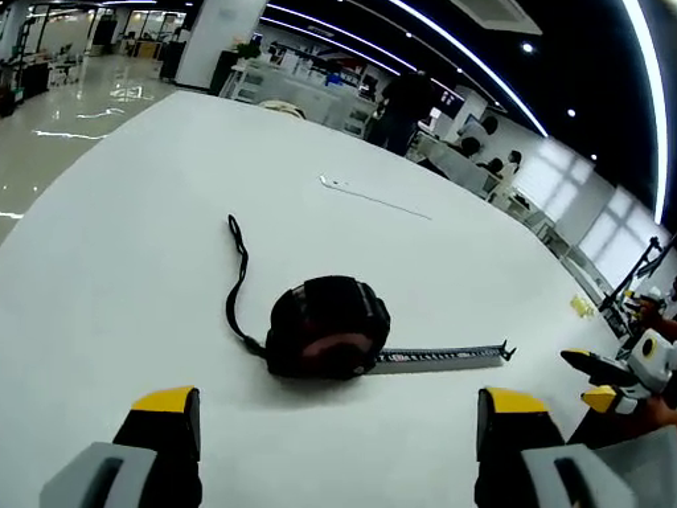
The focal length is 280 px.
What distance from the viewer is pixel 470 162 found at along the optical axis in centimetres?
183.0

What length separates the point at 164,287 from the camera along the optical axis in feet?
0.693

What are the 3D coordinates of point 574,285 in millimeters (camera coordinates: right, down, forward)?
(1346, 161, 1166)

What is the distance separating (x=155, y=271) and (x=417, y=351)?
0.894 ft

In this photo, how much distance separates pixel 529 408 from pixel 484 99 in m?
7.366

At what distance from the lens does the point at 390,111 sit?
2.547m

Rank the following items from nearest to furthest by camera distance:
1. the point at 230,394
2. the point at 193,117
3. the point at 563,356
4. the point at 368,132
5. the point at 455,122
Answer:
the point at 230,394 < the point at 563,356 < the point at 193,117 < the point at 368,132 < the point at 455,122

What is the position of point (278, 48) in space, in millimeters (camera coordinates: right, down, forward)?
(-1314, -4338, 4614)

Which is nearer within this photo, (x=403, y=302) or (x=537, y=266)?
(x=403, y=302)

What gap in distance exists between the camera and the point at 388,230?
491 mm

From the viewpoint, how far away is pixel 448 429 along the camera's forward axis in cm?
21.3

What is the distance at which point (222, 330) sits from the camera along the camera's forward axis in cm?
20.9

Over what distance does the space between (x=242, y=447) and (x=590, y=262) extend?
558.0 cm

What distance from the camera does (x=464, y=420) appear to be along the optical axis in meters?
0.227

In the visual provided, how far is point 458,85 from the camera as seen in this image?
17.530ft

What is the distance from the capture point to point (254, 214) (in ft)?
1.161

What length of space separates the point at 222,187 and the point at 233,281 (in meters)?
0.185

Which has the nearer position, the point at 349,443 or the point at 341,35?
the point at 349,443

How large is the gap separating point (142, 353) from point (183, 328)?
0.138ft

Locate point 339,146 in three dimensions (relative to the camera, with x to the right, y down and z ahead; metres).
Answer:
(-0.001, -0.342, 0.842)

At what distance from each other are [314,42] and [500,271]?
6400 millimetres

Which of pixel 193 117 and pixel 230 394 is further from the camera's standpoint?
pixel 193 117

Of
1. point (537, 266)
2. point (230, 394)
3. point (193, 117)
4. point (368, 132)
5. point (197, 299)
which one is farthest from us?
point (368, 132)
